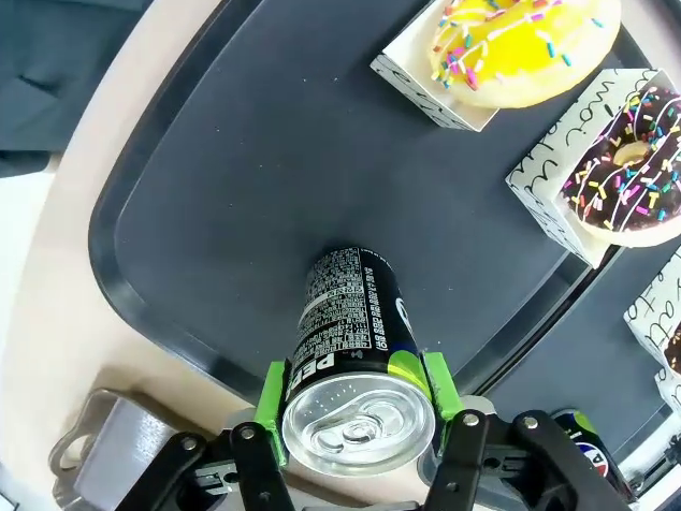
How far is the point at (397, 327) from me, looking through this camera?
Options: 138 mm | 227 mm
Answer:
138 mm
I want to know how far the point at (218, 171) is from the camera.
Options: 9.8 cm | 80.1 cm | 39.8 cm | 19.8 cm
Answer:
19.8 cm
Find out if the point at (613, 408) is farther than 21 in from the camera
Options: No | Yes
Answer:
No
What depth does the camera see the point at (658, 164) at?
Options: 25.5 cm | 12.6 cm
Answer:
12.6 cm
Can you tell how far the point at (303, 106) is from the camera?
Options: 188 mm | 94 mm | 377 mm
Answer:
188 mm
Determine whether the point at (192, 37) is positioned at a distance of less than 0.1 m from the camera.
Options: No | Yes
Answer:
No
